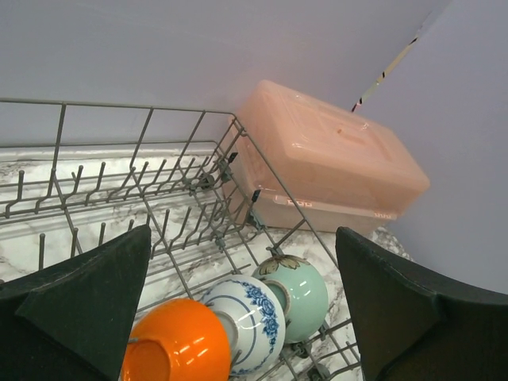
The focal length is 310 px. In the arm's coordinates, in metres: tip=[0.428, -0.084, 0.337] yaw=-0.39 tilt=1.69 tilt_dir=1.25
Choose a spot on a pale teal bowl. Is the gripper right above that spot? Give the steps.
Pale teal bowl: pixel (294, 279)
Going straight down, the gripper lands at: (136, 371)
Offset right in the picture: about 0.160 m
Offset up in the picture: about 0.126 m
Picture right, in the arm's axes = (cos(yaw), sin(yaw)) = (cos(-0.39), sin(-0.39)) = (0.925, -0.380)
Picture up, in the arm's axes = (-sin(yaw), cos(yaw)) = (0.380, 0.925)
Move = offset right * picture right + offset up * picture up = 0.160 * (0.925, -0.380) + 0.126 * (0.380, 0.925) = (0.196, 0.056) m
New position = tip + move = (0.428, -0.084) + (0.196, 0.056) = (0.624, -0.028) m
Distance to move = sqrt(0.196^2 + 0.056^2) = 0.204 m
Lined up (within 0.02 m)? 0.204 >= 0.02, so no
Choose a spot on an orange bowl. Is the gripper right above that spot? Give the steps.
Orange bowl: pixel (182, 344)
Going straight down, the gripper lands at: (136, 371)
Offset right in the picture: about 0.031 m
Offset up in the picture: about 0.021 m
Picture right, in the arm's axes = (cos(yaw), sin(yaw)) = (cos(-0.39), sin(-0.39)) = (0.925, -0.380)
Picture up, in the arm's axes = (-sin(yaw), cos(yaw)) = (0.380, 0.925)
Move = offset right * picture right + offset up * picture up = 0.031 * (0.925, -0.380) + 0.021 * (0.380, 0.925) = (0.037, 0.008) m
New position = tip + move = (0.428, -0.084) + (0.037, 0.008) = (0.465, -0.076) m
Distance to move = sqrt(0.037^2 + 0.008^2) = 0.038 m
Lined up (within 0.02 m)? 0.038 >= 0.02, so no
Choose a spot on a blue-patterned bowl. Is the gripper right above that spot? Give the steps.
Blue-patterned bowl: pixel (246, 305)
Going straight down, the gripper lands at: (136, 371)
Offset right in the picture: about 0.094 m
Offset up in the picture: about 0.076 m
Picture right, in the arm's axes = (cos(yaw), sin(yaw)) = (cos(-0.39), sin(-0.39)) = (0.925, -0.380)
Picture up, in the arm's axes = (-sin(yaw), cos(yaw)) = (0.380, 0.925)
Move = offset right * picture right + offset up * picture up = 0.094 * (0.925, -0.380) + 0.076 * (0.380, 0.925) = (0.116, 0.035) m
New position = tip + move = (0.428, -0.084) + (0.116, 0.035) = (0.544, -0.049) m
Distance to move = sqrt(0.116^2 + 0.035^2) = 0.121 m
Lined up (within 0.02 m)? 0.121 >= 0.02, so no
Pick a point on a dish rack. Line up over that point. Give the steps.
Dish rack: pixel (159, 182)
Going straight down, the gripper lands at: (136, 371)
Offset right in the picture: about -0.033 m (measured in the arm's xy plane; from this camera angle, the point appears right of the landing spot)
Offset up in the picture: about 0.318 m
Picture right, in the arm's axes = (cos(yaw), sin(yaw)) = (cos(-0.39), sin(-0.39)) = (0.925, -0.380)
Picture up, in the arm's axes = (-sin(yaw), cos(yaw)) = (0.380, 0.925)
Move = offset right * picture right + offset up * picture up = -0.033 * (0.925, -0.380) + 0.318 * (0.380, 0.925) = (0.090, 0.307) m
New position = tip + move = (0.428, -0.084) + (0.090, 0.307) = (0.518, 0.223) m
Distance to move = sqrt(0.090^2 + 0.307^2) = 0.320 m
Lined up before moving (within 0.02 m)? 0.320 >= 0.02, so no
